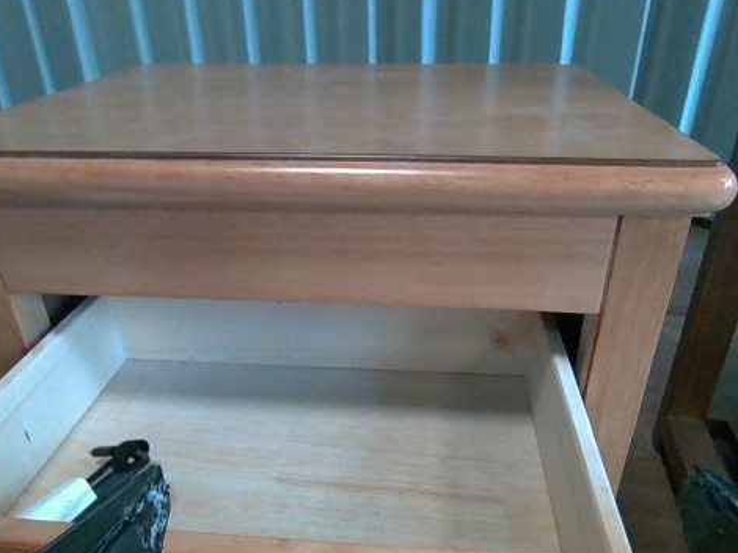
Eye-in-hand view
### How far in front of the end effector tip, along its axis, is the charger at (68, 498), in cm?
About 17.4 cm.

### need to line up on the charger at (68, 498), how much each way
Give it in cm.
You'd go 16.9 cm to the left and 17.5 cm down.

